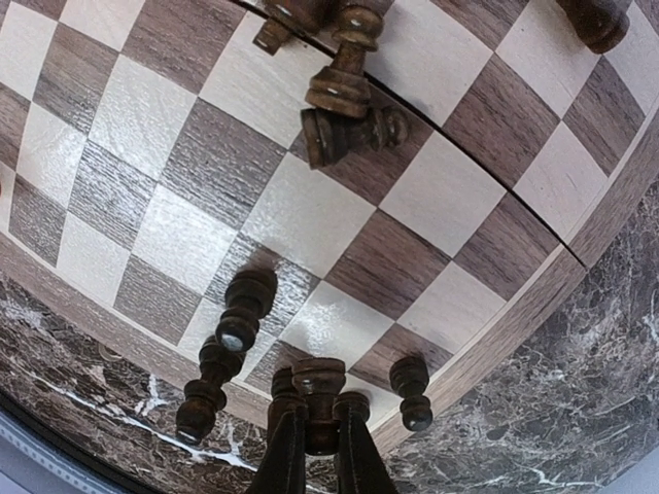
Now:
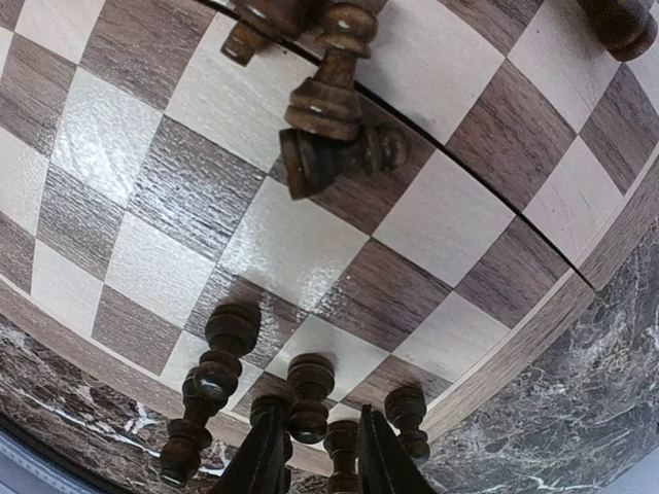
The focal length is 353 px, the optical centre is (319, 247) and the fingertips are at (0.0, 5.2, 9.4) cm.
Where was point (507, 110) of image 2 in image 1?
[495, 97]
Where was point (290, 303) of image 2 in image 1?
[304, 269]
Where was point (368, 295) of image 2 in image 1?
[374, 263]
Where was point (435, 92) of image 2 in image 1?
[433, 81]
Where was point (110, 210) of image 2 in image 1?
[142, 183]
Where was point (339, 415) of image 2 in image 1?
[346, 386]
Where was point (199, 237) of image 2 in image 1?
[223, 207]
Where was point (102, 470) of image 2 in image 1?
[109, 457]
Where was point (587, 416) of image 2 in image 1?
[586, 406]
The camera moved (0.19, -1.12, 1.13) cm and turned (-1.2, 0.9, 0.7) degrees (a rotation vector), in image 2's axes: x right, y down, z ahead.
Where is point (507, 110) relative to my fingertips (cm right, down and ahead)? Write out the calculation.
In image 1: (495, 97)
Lens distortion: too large to triangulate
Depth by eye ≈ 7.5 cm
Right of the camera ≈ 4.7 cm
Down from the camera ≈ -3.4 cm
Offset = (right, down, depth) - fingertips = (4.7, -3.4, 7.5) - (0.0, 5.2, 9.4) = (4.7, -8.6, -1.9) cm
Between the fingers? no
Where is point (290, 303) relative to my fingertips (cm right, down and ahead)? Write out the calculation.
In image 1: (304, 269)
Lens distortion: small
Without the rotation = (304, 269) rotated by (1.2, -0.9, -0.7) degrees = (299, 262)
Disparity in y = 262 - 303 = -41 px
Pixels from centre = 262 - 247 = 15 px
Depth = (focal length × move down - pixels from centre × move ahead) / disparity = (353 × (-1.12) - 15 × 1.13) / (-41) = (-395.36 - 16.95) / (-41) = -412.31 / (-41) = 10.1 cm
Right of the camera = (x - centre x) × depth / focal length = (290 - 319) × 10.1 / 353 = -0.8 cm
Down from the camera = (y - centre y) × depth / focal length = (303 - 247) × 10.1 / 353 = 1.6 cm
Offset = (right, down, depth) - fingertips = (-0.8, 1.6, 10.1) - (0.0, 5.2, 9.4) = (-0.8, -3.6, 0.7) cm
Between the fingers? no
